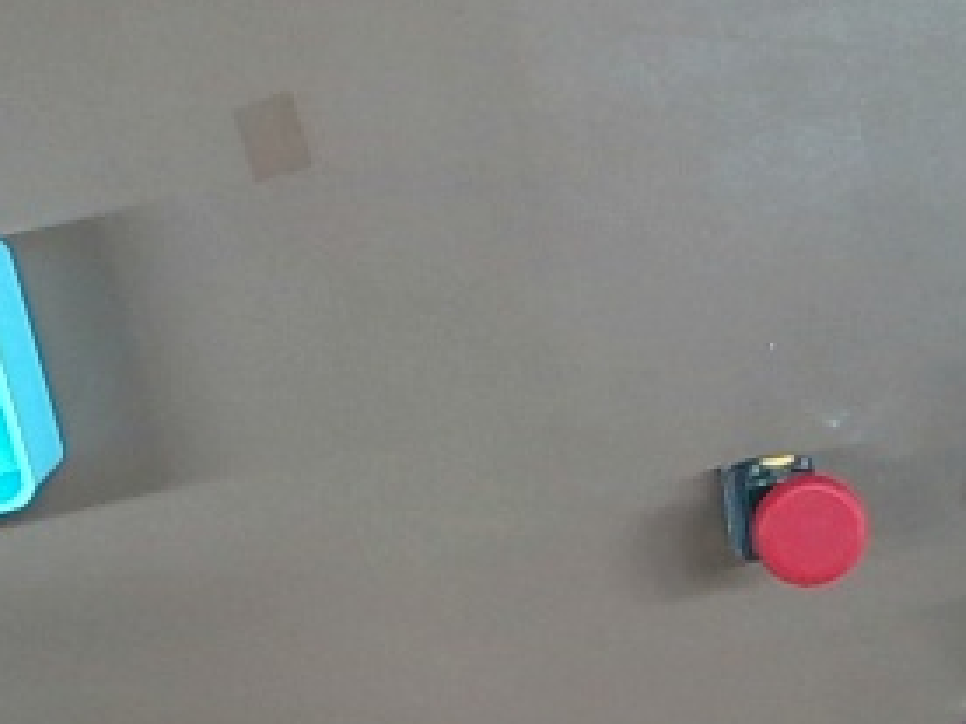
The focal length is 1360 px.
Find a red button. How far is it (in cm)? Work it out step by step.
Location: (810, 522)
Opposite edges: (754, 529), (866, 529)
Apparent size = 866 - 754 = 112 px
Real size ~ 3.8 cm
Depth = focal length * real size / apparent size = 1360 * 3.8 / 112 = 46.1 cm
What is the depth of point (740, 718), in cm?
54.4
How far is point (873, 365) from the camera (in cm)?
52.9
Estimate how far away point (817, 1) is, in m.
0.515
